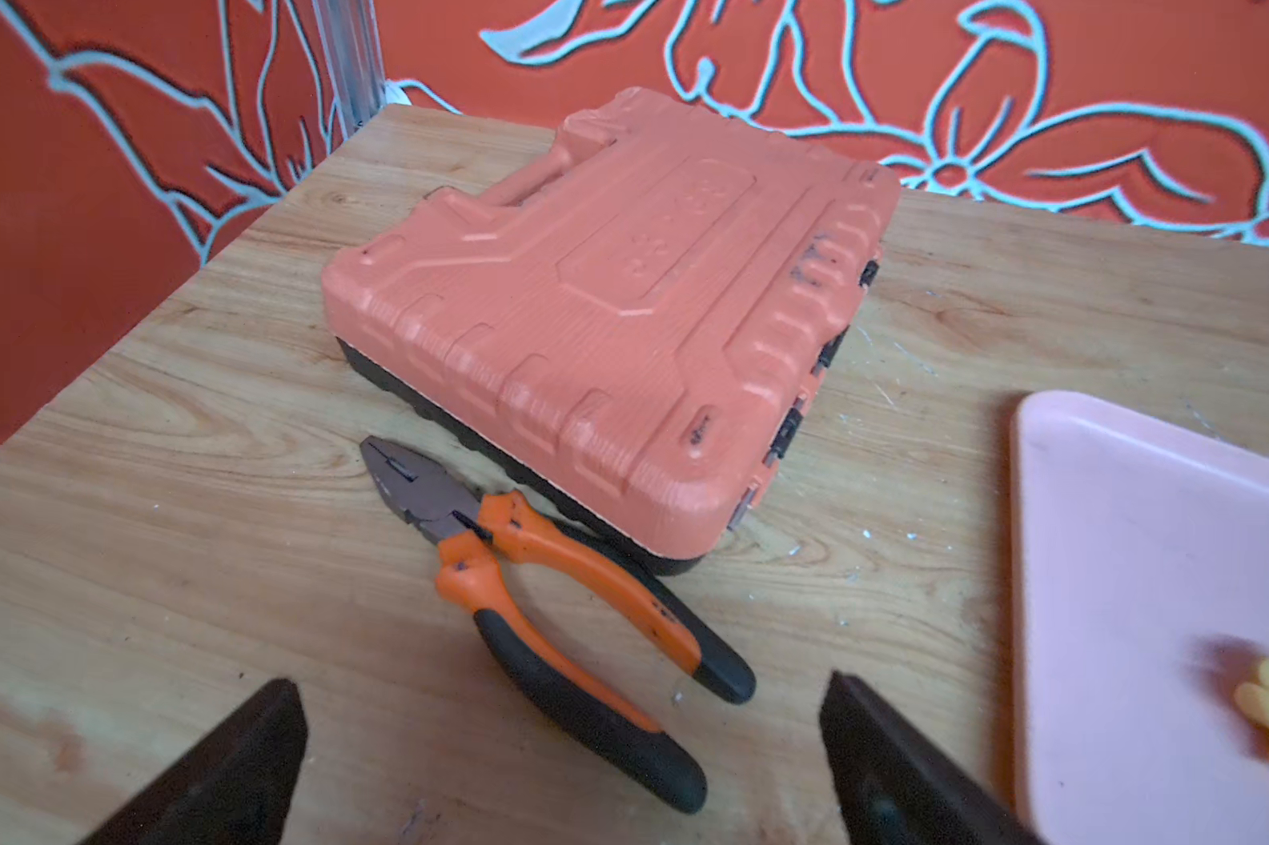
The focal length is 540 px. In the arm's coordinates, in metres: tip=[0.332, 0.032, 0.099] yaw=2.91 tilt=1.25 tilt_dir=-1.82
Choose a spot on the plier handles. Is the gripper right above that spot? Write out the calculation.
Plier handles: pixel (562, 683)
Spot straight below the gripper: (544, 807)
Error right in the image ≈ 0.005 m
Error up in the image ≈ 0.026 m
Image right, in the arm's axes = (cos(yaw), sin(yaw)) = (cos(2.91), sin(2.91)) = (-0.973, 0.230)
Image up, in the arm's axes = (-sin(yaw), cos(yaw)) = (-0.230, -0.973)
Move = error right × image right + error up × image up = 0.005 × (-0.973, 0.230) + 0.026 × (-0.230, -0.973) = (-0.011, -0.024) m
Target = tip + move = (0.332, 0.032) + (-0.011, -0.024) = (0.321, 0.008) m
Length of the move = √((-0.011)² + (-0.024)²) = 0.026 m
Lined up (within 0.02 m)? 0.026 ≥ 0.02, so no
